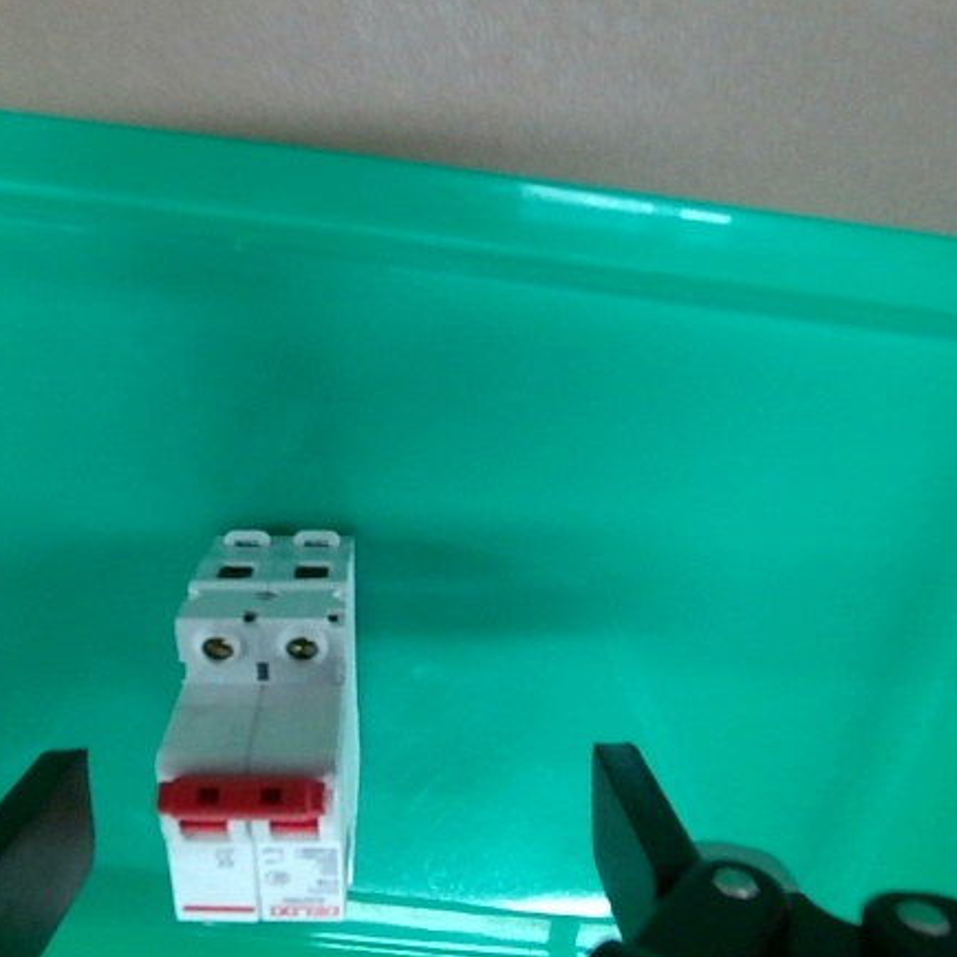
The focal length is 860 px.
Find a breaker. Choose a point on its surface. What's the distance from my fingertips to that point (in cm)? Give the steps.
Where the fingertips would meet: pixel (341, 761), depth ≈ 16.4 cm
Breaker: pixel (256, 757), depth ≈ 16.6 cm
Forward = object depth − fingertip depth = 16.6 − 16.4 = 0.2 cm
Right of the fingertips ≈ -1.7 cm
Down from the fingertips ≈ 0.0 cm
Total distance = √(forward² + right² + down²) = √(0.2² + (-1.7)² + 0.0²) = 1.7 cm
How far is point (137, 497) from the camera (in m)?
0.213
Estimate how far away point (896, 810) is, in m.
0.242
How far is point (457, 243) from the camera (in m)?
0.165
